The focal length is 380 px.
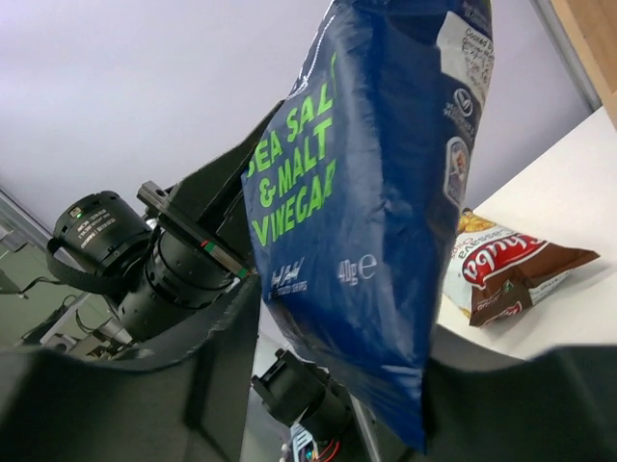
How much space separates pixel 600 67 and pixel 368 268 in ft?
1.271

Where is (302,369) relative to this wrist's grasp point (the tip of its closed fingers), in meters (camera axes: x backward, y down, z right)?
(-0.341, 0.155, -0.011)

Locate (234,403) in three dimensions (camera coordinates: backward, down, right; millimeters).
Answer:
(-104, 47, -22)

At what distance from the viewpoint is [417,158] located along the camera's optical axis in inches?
3.15

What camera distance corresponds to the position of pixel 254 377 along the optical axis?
494 millimetres

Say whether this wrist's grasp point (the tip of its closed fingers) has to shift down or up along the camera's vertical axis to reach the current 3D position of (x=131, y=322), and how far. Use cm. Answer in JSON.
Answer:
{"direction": "down", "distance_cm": 4.4}

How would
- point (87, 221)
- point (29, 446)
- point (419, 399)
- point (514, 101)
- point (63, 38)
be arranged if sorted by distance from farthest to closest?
point (514, 101) → point (63, 38) → point (87, 221) → point (419, 399) → point (29, 446)

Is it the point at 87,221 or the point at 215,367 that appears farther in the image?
the point at 87,221

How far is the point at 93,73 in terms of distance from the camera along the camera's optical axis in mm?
672

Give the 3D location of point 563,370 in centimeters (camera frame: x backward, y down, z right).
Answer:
(-3.4, 1.2, 2.3)

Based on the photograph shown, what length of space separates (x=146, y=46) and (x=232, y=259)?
638 millimetres

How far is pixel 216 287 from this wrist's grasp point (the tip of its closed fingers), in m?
0.123

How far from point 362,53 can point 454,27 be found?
0.082 ft

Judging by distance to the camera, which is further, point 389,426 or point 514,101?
point 514,101

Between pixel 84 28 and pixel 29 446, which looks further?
pixel 84 28

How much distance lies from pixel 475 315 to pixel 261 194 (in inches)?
16.08

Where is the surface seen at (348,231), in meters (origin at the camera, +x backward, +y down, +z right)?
(-0.087, -0.001, 0.008)

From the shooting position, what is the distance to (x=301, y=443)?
22.71 inches

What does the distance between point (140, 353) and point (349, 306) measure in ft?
0.145

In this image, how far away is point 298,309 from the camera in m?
0.105

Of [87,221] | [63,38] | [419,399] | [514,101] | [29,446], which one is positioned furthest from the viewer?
[514,101]

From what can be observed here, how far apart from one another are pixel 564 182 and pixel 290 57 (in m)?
0.535

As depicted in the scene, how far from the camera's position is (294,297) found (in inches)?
4.19

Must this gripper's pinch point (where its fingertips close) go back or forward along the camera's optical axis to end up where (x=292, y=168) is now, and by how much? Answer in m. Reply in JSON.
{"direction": "back", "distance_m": 0.030}

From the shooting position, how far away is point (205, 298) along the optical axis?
259mm

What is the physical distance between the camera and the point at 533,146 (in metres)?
0.797

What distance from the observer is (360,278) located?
81 millimetres
